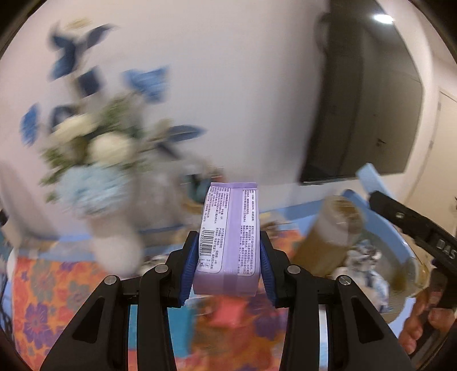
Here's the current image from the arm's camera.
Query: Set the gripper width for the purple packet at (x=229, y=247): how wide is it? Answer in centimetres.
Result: 3.5 centimetres.
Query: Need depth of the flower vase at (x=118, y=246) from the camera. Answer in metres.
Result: 0.215 metres.
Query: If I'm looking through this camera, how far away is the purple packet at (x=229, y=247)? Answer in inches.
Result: 3.7 inches.
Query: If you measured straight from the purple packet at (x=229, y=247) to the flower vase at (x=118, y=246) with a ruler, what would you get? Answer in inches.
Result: 8.2 inches.
